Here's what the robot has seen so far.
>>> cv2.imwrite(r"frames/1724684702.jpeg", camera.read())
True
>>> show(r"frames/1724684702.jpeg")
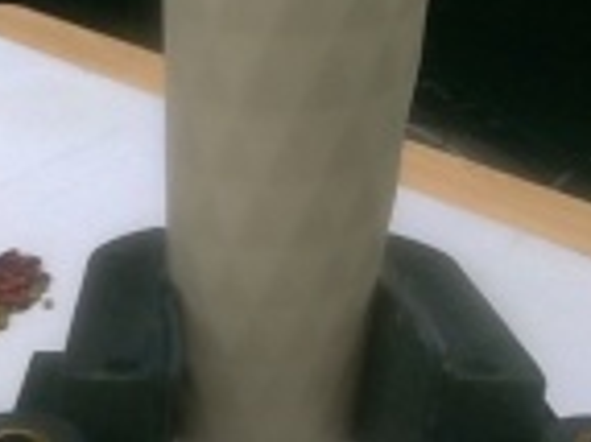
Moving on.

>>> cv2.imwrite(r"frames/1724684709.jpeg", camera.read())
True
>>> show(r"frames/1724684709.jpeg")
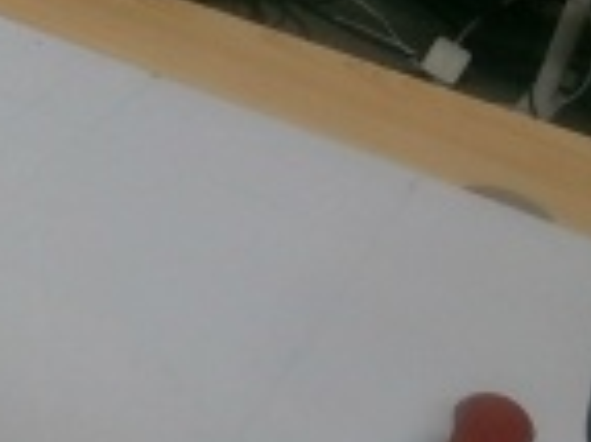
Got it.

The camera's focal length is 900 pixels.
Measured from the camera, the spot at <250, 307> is 0.287 m away.
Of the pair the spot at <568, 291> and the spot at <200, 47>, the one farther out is the spot at <200, 47>.
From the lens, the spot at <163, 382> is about 0.259 m away.
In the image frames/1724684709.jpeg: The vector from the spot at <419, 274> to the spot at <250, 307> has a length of 0.061 m.
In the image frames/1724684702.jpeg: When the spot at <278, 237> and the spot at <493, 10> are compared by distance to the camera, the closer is the spot at <278, 237>.
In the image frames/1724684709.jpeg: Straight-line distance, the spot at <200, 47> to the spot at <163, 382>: 0.223 m.
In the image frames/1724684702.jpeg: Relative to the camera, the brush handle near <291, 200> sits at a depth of 0.080 m.
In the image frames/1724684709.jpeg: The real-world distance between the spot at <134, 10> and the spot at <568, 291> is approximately 0.263 m.
